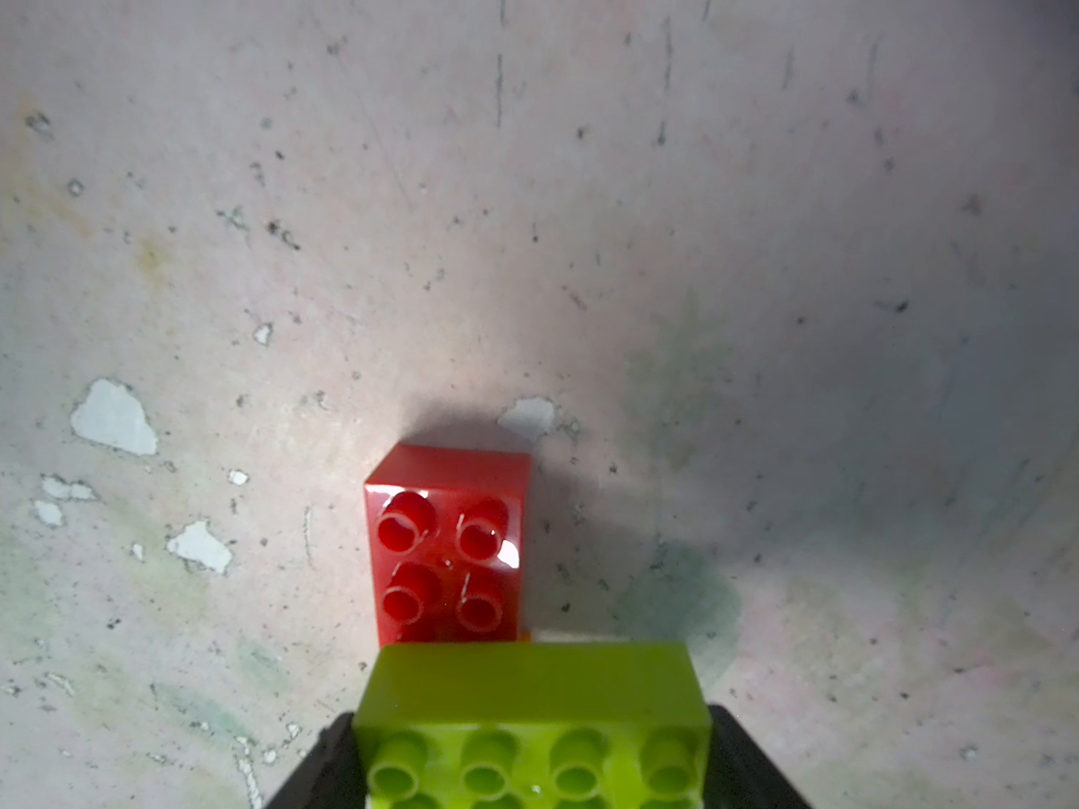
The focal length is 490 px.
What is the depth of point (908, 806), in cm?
14.1
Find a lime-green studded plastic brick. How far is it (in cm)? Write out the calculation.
Location: (515, 741)
Edges: (360, 749), (707, 749)
Apparent size = 707 - 360 = 347 px
Actual size ≈ 5.8 cm
Distance from the camera = focal length * actual size / apparent size = 490 * 5.8 / 347 = 8.2 cm
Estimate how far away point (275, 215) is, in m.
0.101
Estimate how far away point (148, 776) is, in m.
0.169
